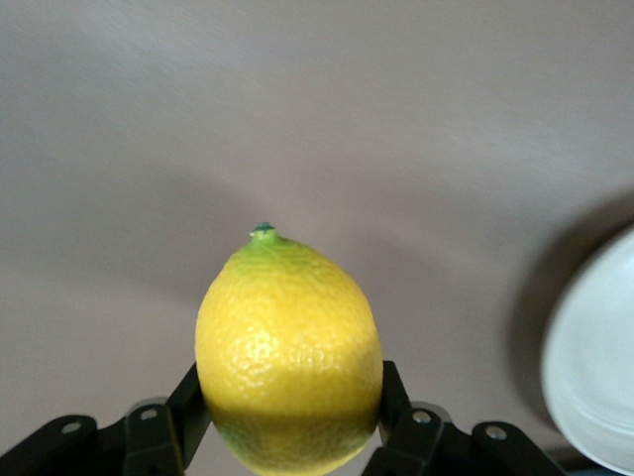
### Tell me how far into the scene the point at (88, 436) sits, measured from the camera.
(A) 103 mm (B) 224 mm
A

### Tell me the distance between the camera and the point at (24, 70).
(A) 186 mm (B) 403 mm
A

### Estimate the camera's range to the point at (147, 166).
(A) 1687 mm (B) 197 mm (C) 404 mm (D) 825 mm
B

